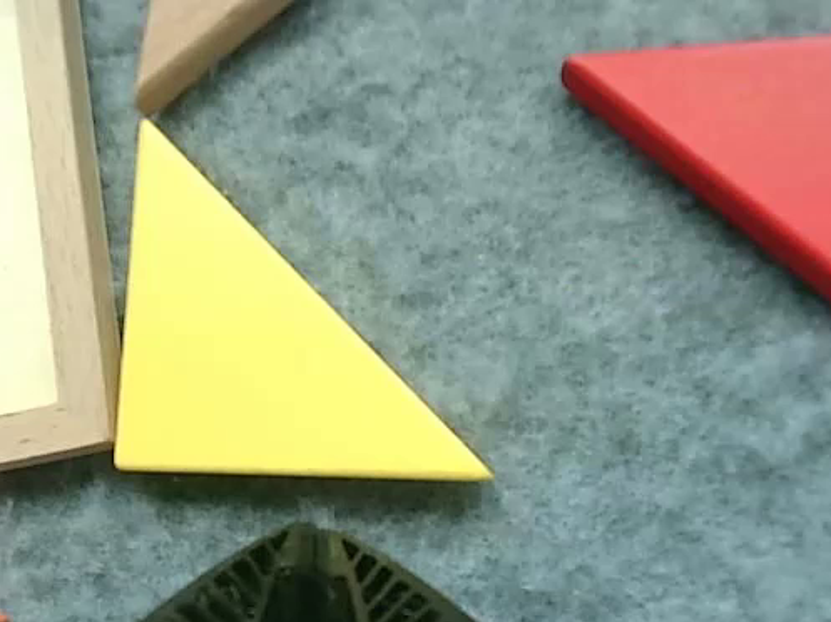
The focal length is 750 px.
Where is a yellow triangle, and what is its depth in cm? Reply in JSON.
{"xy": [244, 377], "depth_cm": 13.4}
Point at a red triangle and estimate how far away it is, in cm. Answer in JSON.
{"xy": [769, 126], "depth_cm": 12.5}
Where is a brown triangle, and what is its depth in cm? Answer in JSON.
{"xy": [189, 34], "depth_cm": 14.6}
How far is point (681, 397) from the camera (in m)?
0.131
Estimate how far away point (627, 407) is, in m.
0.132
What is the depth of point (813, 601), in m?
0.123
